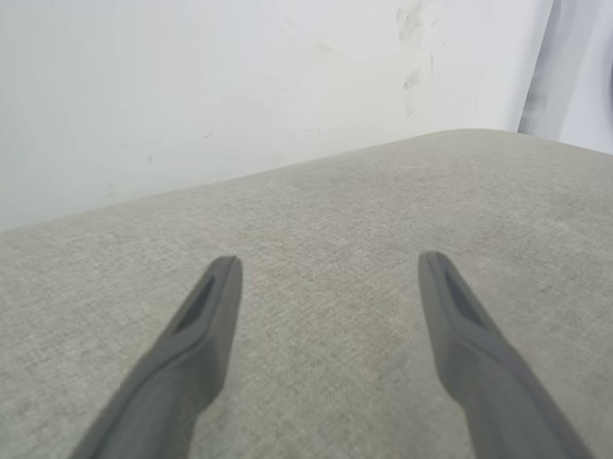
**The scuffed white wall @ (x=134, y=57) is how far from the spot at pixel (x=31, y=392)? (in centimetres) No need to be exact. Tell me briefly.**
roughly 35 cm

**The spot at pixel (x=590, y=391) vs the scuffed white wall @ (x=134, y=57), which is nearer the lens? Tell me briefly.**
Closer: the spot at pixel (x=590, y=391)

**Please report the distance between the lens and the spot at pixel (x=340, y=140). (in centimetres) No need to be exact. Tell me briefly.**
I'd say 64 cm.

